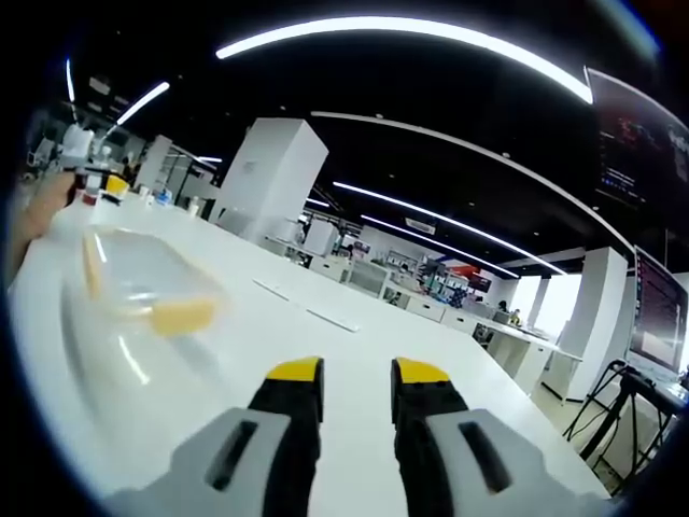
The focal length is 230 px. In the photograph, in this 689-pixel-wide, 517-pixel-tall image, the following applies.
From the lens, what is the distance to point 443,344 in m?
0.629

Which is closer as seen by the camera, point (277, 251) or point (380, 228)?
point (277, 251)

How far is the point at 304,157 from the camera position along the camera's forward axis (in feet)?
10.648

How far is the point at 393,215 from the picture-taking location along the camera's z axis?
182.44 inches

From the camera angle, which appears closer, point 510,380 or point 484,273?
point 510,380

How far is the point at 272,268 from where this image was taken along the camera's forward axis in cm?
78.6

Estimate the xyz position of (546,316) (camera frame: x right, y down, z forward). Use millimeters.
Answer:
(4348, 1273, 3800)

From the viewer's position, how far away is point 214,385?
14.9 cm

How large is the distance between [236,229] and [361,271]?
1.321 metres

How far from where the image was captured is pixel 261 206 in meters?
2.801

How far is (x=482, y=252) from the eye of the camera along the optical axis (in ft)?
14.530

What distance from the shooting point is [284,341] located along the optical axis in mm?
302

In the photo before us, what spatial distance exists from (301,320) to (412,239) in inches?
174.35

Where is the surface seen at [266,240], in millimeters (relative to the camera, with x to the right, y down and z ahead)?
(-1318, -293, 3060)

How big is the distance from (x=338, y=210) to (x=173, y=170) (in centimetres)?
439.7

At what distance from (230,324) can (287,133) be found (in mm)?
3357

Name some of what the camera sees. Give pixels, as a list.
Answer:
- storage box [140, 282]
- yellow latch [181, 315]

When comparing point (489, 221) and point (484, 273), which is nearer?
point (489, 221)
